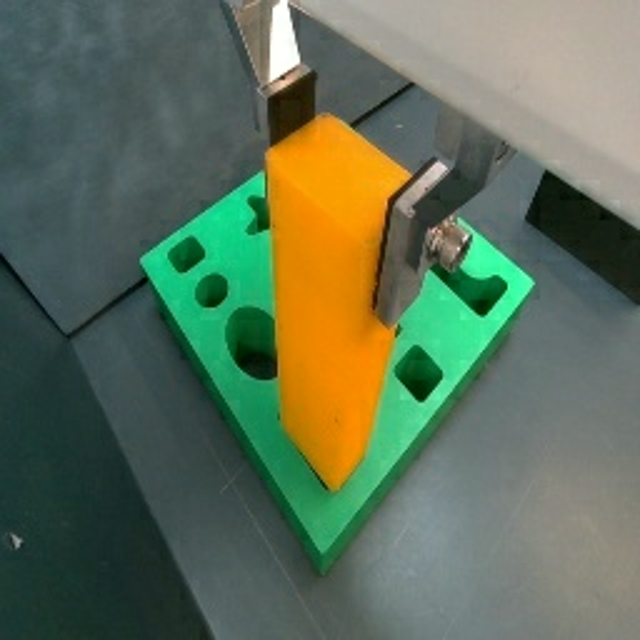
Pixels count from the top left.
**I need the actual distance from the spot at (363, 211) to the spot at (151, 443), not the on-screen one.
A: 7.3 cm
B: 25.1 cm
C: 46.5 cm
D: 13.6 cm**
B: 25.1 cm

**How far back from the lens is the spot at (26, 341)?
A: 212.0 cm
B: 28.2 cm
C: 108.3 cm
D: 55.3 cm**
B: 28.2 cm

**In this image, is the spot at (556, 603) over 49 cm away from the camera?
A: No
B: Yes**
A: No

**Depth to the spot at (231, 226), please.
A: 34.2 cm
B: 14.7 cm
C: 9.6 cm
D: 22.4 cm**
A: 34.2 cm

